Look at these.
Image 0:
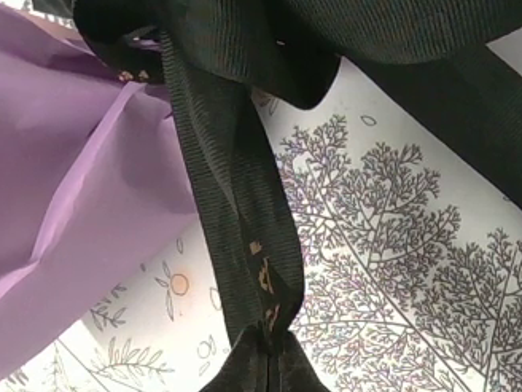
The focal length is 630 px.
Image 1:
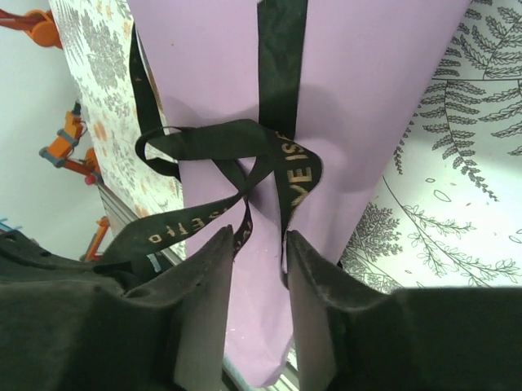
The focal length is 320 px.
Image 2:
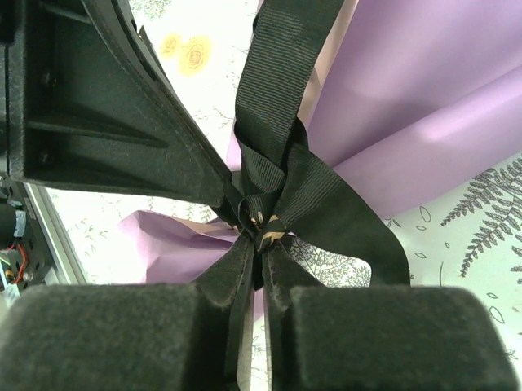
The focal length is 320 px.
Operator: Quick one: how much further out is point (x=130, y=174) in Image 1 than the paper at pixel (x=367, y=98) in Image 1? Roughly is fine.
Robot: Around 16 in.
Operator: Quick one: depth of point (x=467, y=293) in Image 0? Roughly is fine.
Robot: Around 7 in.
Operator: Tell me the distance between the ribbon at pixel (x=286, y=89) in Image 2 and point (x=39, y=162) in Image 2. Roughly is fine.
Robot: Around 4 in.
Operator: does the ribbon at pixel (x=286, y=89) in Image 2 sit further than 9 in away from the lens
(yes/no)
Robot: No.
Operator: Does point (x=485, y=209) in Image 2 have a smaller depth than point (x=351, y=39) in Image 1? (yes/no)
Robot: No.
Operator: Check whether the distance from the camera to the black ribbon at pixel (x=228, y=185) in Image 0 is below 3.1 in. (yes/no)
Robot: No.
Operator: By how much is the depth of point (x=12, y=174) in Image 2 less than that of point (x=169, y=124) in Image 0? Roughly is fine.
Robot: 3 in.
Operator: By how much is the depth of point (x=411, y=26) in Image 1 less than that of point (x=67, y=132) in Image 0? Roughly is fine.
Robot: 3 in.
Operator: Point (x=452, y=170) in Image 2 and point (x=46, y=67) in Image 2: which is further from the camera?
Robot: Point (x=452, y=170) in Image 2.
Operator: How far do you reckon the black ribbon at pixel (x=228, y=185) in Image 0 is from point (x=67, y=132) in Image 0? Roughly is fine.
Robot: Around 3 in.
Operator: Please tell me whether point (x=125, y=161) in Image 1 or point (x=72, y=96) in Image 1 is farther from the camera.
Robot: Point (x=72, y=96) in Image 1.
